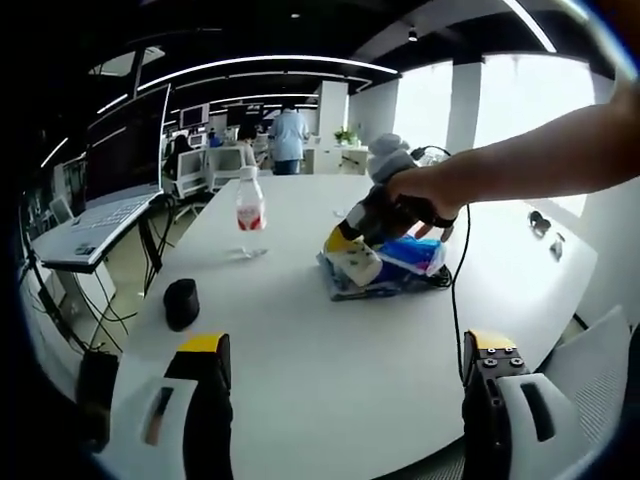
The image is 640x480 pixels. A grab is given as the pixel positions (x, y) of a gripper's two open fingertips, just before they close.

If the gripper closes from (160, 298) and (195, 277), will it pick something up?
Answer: No

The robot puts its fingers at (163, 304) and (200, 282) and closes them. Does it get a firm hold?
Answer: Yes

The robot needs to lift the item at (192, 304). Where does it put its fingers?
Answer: [[163, 307], [204, 297]]

